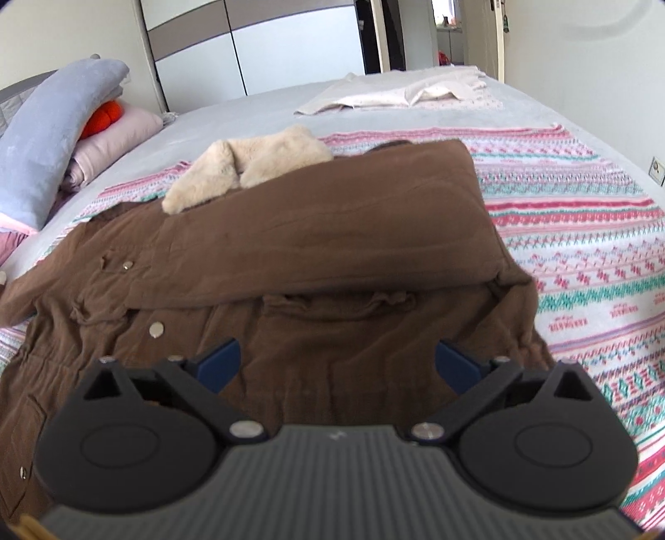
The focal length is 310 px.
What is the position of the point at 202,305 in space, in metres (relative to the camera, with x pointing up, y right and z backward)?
(-0.031, -0.115, -0.244)

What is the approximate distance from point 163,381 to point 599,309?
0.29 m

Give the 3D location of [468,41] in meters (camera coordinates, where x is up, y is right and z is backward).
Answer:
(1.819, 1.042, -1.789)

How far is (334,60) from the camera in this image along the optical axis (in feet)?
5.56

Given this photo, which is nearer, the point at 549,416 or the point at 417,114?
the point at 549,416

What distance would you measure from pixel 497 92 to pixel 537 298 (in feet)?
2.77

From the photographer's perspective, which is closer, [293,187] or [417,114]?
[293,187]

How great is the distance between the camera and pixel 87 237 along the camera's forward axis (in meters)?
0.38

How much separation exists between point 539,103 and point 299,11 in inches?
65.17

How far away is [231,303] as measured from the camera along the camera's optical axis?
24.0cm

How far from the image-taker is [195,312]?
0.791ft

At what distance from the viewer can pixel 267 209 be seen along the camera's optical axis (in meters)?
0.32

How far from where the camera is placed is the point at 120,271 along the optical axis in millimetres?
325

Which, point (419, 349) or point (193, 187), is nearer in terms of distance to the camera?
point (419, 349)

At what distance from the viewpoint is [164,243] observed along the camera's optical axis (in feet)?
1.10

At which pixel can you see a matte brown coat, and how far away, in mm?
(333,233), 280 mm

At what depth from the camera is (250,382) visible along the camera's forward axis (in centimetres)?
17.4

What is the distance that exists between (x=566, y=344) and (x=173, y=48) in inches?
101.63
